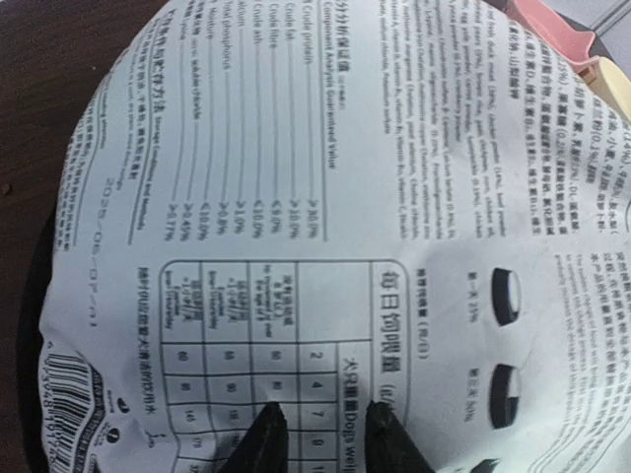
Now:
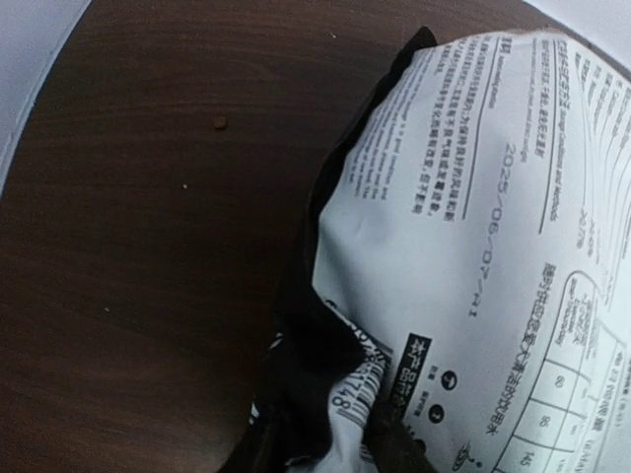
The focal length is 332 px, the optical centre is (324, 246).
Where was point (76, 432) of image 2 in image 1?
out of view
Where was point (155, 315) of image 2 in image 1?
out of view
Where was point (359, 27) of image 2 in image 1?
[118, 48]
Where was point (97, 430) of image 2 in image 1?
out of view
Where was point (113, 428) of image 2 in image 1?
out of view
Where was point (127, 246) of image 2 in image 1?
out of view
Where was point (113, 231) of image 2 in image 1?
out of view
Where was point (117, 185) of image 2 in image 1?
out of view
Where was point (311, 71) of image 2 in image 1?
[70, 112]
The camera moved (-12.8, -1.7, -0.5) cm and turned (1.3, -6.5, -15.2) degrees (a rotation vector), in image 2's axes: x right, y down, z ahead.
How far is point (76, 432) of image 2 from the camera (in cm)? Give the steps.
In image 1: out of view, so can't triangulate
Estimated depth ≈ 14.1 cm
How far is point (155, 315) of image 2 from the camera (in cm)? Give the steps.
In image 1: out of view, so can't triangulate
Estimated depth ≈ 16.6 cm
